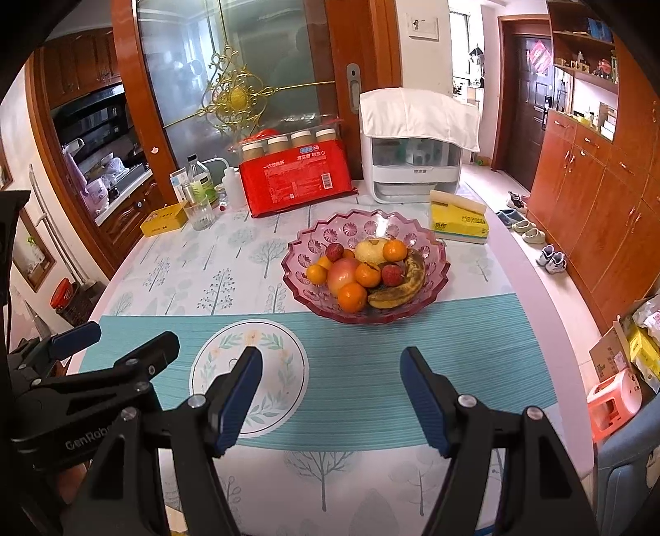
**What's the depth of the spot at pixel <529, 156> in this frame? Roughly is fine. Tell me briefly.**
About 1.91 metres.

**So how far away from us is the spot at pixel <531, 214> in this picture? Roughly is fine. Tell me briefly.**
1.65 metres, roughly.

**Please report the distance between the lens and the spot at pixel <155, 141>. Roughly is fine. Tell me briefly.**
The camera is 0.63 metres from the spot at pixel <155, 141>.

**Compute the depth of the spot at pixel <371, 108> in camera coordinates. Roughly is fine. Tell me briefly.**
0.45 metres, roughly.

**Distance of the spot at pixel <175, 148> from the lens? Roughly is fine. Tell me briefly.**
Roughly 0.68 metres from the viewpoint.

**How far is the spot at pixel <531, 214> from the spot at pixel <529, 156>? Roughly is fine. Tell me briefly.**
About 0.97 metres apart.

